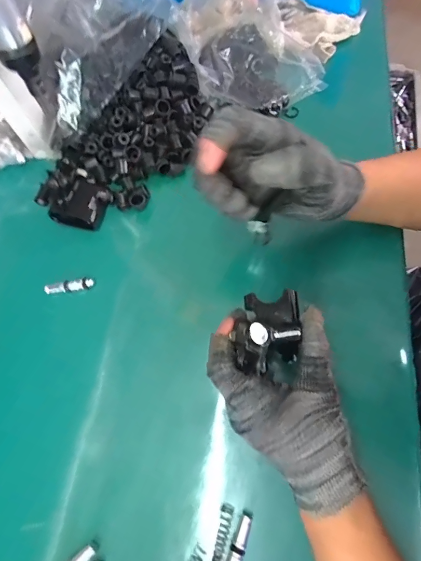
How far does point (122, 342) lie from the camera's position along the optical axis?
81.5cm

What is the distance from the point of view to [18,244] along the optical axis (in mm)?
630

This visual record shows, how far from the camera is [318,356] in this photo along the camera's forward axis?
242 mm

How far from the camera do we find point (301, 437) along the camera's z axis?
235 mm

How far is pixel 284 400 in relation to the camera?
0.241 meters

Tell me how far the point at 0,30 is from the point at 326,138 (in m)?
0.520

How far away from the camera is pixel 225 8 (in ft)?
1.460

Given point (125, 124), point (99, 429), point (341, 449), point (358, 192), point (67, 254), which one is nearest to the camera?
point (341, 449)

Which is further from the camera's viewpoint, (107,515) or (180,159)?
(107,515)

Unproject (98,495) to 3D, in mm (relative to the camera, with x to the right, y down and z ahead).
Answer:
(-217, 421, 722)

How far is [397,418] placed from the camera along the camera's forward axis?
329 mm

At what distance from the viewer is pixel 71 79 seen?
38.2 cm

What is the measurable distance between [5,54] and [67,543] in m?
0.750

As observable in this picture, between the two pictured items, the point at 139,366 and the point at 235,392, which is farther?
the point at 139,366

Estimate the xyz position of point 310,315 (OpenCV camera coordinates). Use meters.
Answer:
(0.074, 0.025, 0.249)

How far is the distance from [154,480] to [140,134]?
2.321 ft

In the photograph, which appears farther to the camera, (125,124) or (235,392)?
(125,124)

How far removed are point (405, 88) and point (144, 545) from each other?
1.155m

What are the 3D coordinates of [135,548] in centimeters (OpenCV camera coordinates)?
(-13.9, 50.6, 69.9)

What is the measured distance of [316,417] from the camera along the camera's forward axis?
0.778 ft

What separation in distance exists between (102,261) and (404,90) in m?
0.823

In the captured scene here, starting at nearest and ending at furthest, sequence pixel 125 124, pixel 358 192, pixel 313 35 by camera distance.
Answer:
1. pixel 358 192
2. pixel 125 124
3. pixel 313 35

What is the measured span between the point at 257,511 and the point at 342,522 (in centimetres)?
8.9
